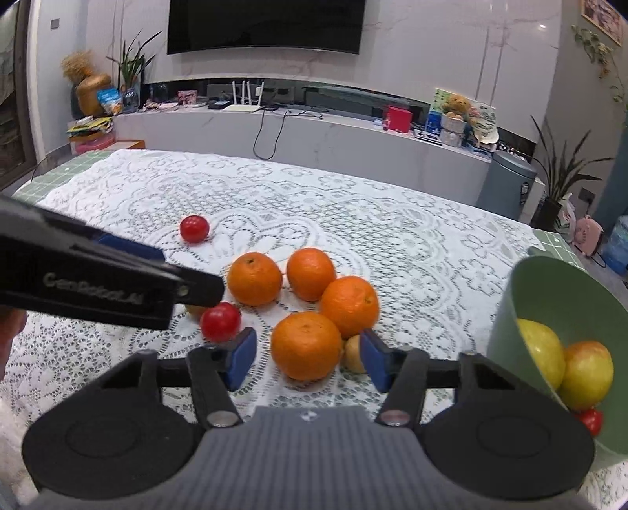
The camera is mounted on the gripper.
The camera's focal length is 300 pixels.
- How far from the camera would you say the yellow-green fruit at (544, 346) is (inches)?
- Approx. 5.9 in.
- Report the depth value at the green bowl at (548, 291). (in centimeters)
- Approx. 21.0 cm.
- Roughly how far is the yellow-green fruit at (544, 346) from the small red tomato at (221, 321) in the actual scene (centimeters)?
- Approx. 23.1 cm.
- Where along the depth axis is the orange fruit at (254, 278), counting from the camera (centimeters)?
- Approx. 22.4 cm.
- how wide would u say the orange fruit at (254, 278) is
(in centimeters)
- Approx. 4.3 cm.
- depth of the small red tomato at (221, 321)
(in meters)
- Approx. 0.199 m.
